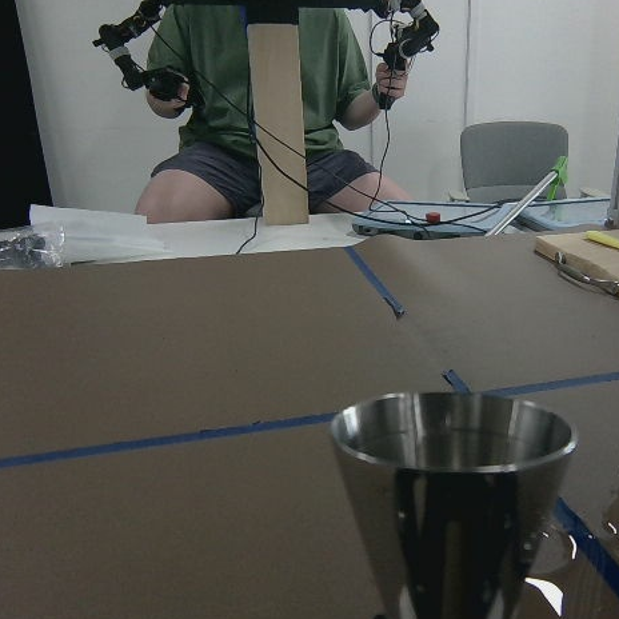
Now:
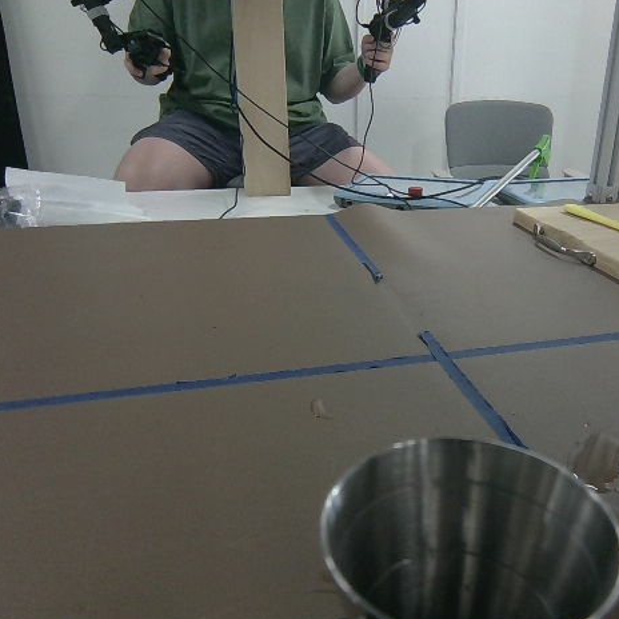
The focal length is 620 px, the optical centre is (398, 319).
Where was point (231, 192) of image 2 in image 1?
[250, 222]
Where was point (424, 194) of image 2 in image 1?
[442, 219]
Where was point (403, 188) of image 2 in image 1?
[421, 215]
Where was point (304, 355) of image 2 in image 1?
[328, 398]
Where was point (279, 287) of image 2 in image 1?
[301, 325]
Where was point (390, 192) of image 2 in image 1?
[407, 219]
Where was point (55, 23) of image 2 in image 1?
[77, 60]
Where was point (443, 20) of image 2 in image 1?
[456, 46]
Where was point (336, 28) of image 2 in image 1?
[351, 57]
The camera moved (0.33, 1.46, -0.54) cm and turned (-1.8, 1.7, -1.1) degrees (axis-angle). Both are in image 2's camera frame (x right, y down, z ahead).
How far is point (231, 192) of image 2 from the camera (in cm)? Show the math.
Match in image 1: (250, 222)
Lens distortion: small
With the camera's turn undone = (250, 222) rotated by (1.8, -1.7, 1.1) degrees = (232, 198)
Disparity in y = 198 - 192 = 6 px, too small to triangulate
Depth by eye ≈ 134.8 cm
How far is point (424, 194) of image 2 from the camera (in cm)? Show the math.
Match in image 1: (442, 219)
Lens distortion: small
With the camera's turn undone = (442, 219) rotated by (1.8, -1.7, 1.1) degrees = (426, 200)
Disparity in y = 200 - 194 = 6 px, too small to triangulate
Depth by eye ≈ 124.6 cm
